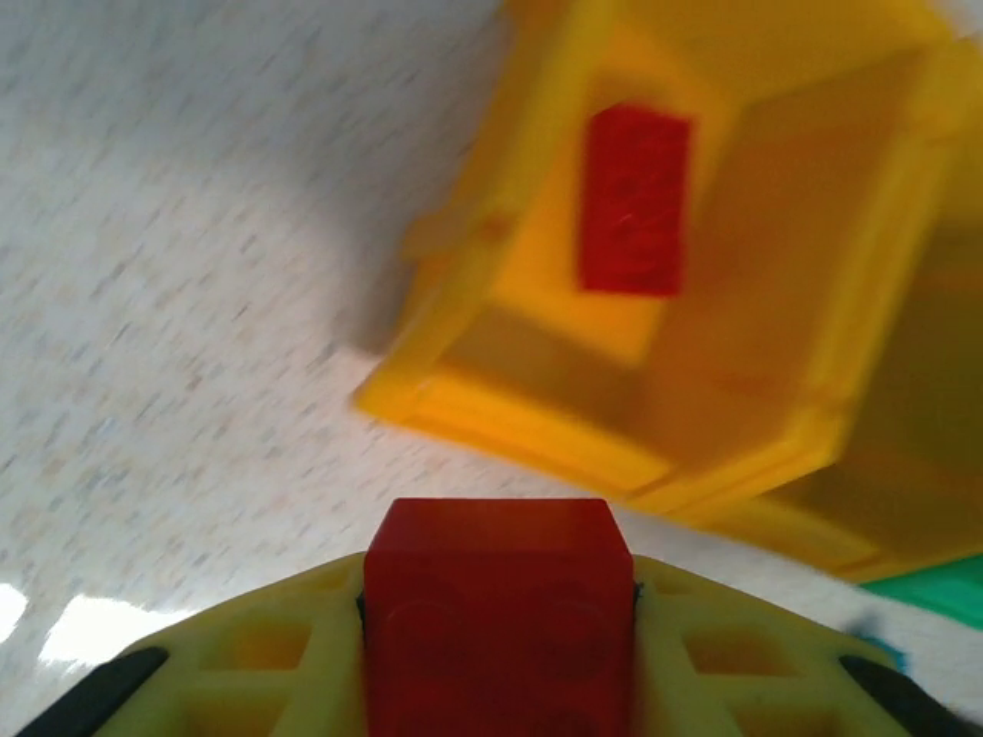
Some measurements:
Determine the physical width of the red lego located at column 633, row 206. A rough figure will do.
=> 4 centimetres.
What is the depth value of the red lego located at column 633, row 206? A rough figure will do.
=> 21 centimetres.
